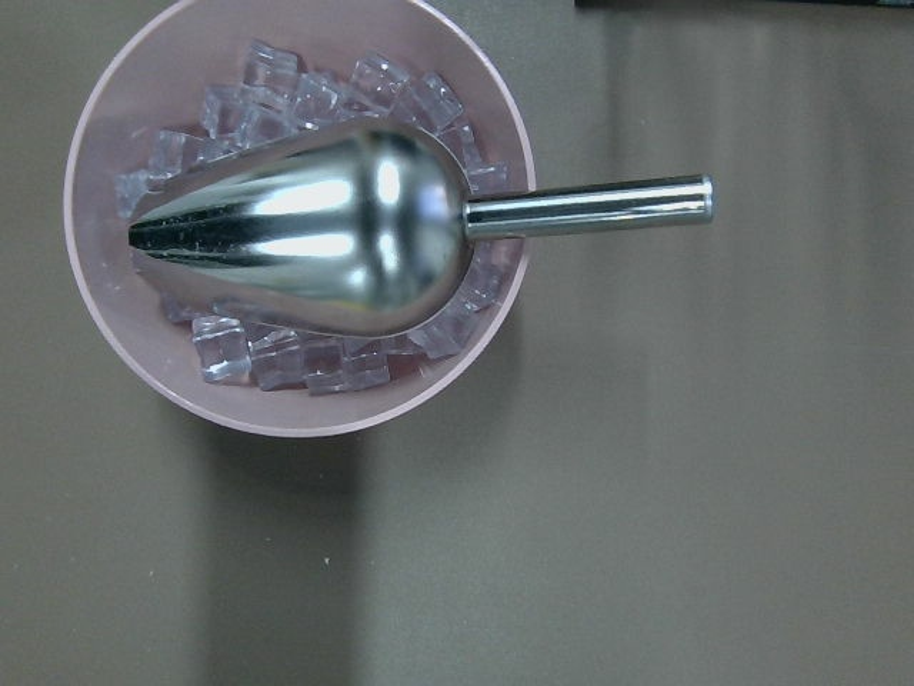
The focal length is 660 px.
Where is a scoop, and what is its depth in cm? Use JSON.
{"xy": [340, 229], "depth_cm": 26.4}
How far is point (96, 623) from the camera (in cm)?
36.8
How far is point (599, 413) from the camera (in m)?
0.37
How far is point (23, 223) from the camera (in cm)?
37.5
